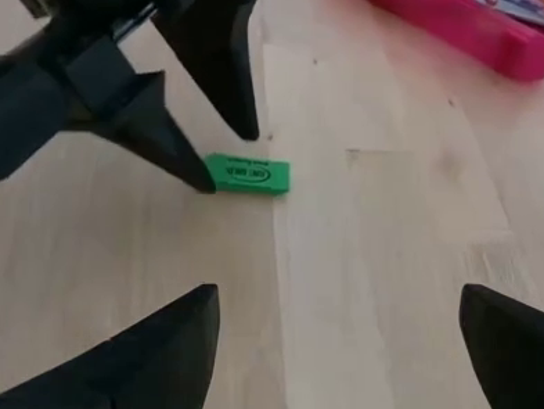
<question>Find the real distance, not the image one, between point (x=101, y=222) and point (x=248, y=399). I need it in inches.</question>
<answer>Approximately 4.3 in</answer>
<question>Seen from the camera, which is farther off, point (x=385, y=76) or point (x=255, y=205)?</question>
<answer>Point (x=385, y=76)</answer>
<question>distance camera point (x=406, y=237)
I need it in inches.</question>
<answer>Approximately 9.4 in</answer>
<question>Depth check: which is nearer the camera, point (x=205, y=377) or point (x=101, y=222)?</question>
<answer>Point (x=205, y=377)</answer>
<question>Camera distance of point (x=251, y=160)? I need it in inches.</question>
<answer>Approximately 9.8 in</answer>
